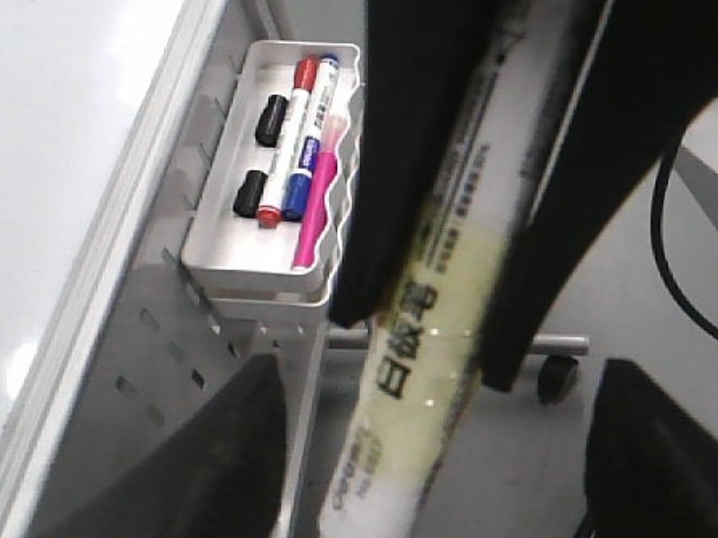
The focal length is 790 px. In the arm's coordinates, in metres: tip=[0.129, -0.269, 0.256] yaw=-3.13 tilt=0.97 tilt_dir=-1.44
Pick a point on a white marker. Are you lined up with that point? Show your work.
White marker: at (439, 301)
Going straight down, the gripper lands at: (442, 429)
Error right in the picture ≈ 0.001 m
Error up in the picture ≈ 0.015 m
Picture right, in the arm's axes = (cos(yaw), sin(yaw)) = (cos(-3.13), sin(-3.13)) = (-1.000, -0.012)
Picture up, in the arm's axes = (-sin(yaw), cos(yaw)) = (0.012, -1.000)
Move = error right × picture right + error up × picture up = 0.001 × (-1.000, -0.012) + 0.015 × (0.012, -1.000) = (-0.001, -0.015) m
Target = tip + move = (0.129, -0.269) + (-0.001, -0.015) = (0.128, -0.284) m
Length of the move = √((-0.001)² + (-0.015)²) = 0.015 m
Lined up (within 0.02 m)? 0.015 < 0.02, so yes
